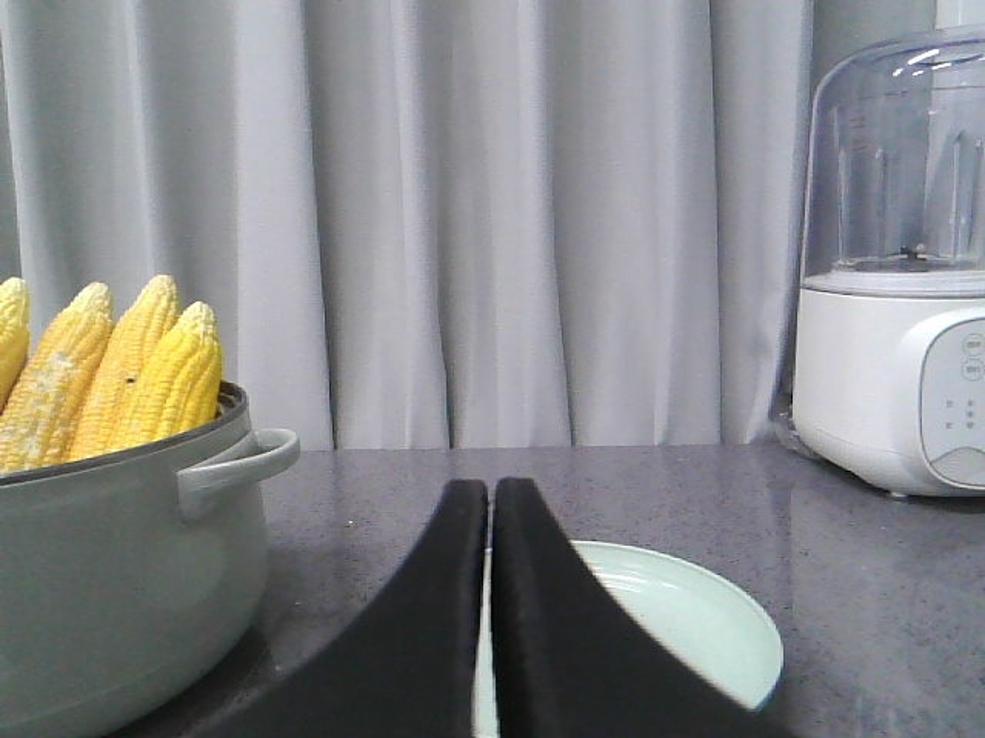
To line the gripper up with the green plate near (677, 624), it should move ten centimetres right and twenty-one centimetres down.
To grasp the corn near (106, 368), the jaws have to slide left.
From the viewpoint of this photo, the green plate near (677, 624) is forty-one centimetres away.
The fingertips would draw level with the corn near (106, 368) after a forward move of thirty-two centimetres.
